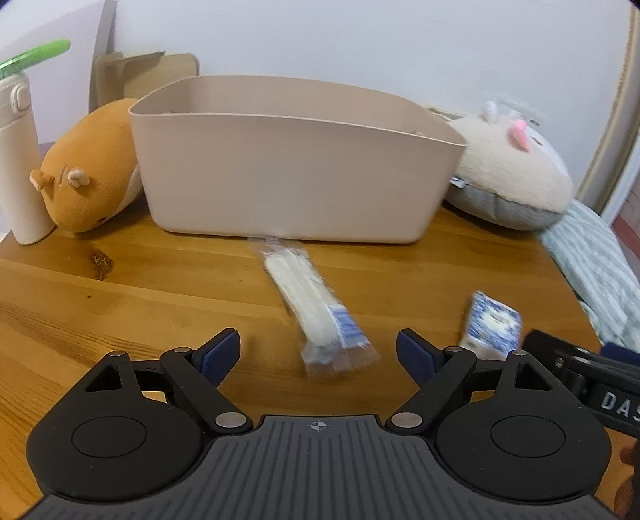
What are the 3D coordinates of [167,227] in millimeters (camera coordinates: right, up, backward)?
(-138, 31, -243)

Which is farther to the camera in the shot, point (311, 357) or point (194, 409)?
point (311, 357)

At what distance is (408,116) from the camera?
33.5 cm

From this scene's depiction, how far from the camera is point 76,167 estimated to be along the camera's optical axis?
0.584 ft

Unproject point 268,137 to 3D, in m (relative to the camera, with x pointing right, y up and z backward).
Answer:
(-0.035, 0.083, -0.185)

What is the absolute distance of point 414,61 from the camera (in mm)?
432

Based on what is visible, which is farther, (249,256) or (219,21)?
(219,21)

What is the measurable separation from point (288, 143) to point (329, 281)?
4.43 inches

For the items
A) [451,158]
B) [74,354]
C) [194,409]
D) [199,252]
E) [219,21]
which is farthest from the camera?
[219,21]

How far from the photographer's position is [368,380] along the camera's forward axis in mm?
181

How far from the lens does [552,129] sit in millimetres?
485

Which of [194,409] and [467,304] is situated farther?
[467,304]

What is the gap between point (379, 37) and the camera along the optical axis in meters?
0.406

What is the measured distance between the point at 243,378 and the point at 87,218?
196mm

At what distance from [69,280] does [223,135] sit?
183 mm

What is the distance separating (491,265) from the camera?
0.297 m

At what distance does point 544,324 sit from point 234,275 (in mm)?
305

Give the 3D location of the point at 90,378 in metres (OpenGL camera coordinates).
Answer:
(-0.071, -0.036, -0.067)

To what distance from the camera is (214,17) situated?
0.368 m

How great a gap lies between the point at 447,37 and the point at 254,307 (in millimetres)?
555

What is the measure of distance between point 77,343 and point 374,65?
0.568 meters

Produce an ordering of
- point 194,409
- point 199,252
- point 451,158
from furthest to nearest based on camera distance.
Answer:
point 199,252 → point 451,158 → point 194,409

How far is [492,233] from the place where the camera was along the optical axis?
13.89 inches
